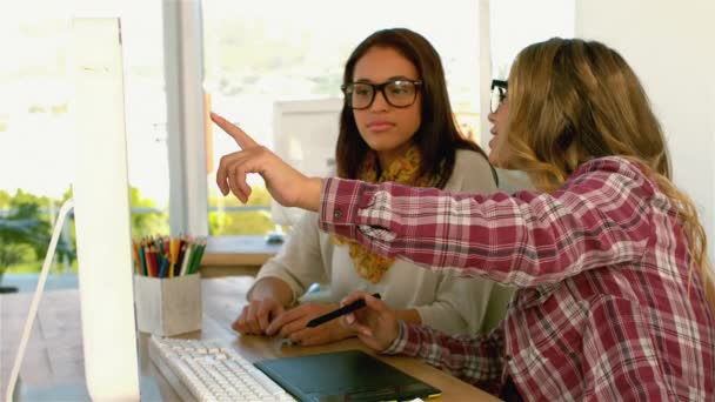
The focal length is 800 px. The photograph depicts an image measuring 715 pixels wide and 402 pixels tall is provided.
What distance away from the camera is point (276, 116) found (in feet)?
9.32

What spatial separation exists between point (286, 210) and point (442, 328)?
129 cm

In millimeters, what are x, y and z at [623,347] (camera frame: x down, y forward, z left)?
(188, 1025, -341)

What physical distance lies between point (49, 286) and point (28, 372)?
360 centimetres

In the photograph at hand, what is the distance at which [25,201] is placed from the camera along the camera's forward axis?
457 centimetres

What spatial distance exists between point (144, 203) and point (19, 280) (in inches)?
41.0

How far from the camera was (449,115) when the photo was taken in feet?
5.84

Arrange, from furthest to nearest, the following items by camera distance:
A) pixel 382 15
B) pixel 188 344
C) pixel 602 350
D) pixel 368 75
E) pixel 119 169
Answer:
pixel 382 15, pixel 368 75, pixel 188 344, pixel 602 350, pixel 119 169

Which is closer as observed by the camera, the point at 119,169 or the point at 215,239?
the point at 119,169

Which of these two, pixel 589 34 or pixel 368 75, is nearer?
pixel 368 75

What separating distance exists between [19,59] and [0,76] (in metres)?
0.15

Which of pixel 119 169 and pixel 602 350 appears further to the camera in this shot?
pixel 602 350

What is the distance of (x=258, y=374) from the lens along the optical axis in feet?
3.77

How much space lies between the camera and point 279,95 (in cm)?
420

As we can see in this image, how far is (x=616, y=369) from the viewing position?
1.03 metres

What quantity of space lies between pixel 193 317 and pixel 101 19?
0.92 metres

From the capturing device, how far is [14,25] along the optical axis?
14.5 feet

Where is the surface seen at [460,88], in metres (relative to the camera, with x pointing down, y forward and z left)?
(-0.54, 3.88, -0.50)

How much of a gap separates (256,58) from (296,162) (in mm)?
1516

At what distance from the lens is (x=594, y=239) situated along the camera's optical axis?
0.96m

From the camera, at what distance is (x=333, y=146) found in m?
2.79

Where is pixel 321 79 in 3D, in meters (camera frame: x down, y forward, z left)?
(-0.63, 4.17, 0.19)

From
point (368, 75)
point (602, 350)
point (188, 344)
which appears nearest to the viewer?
point (602, 350)
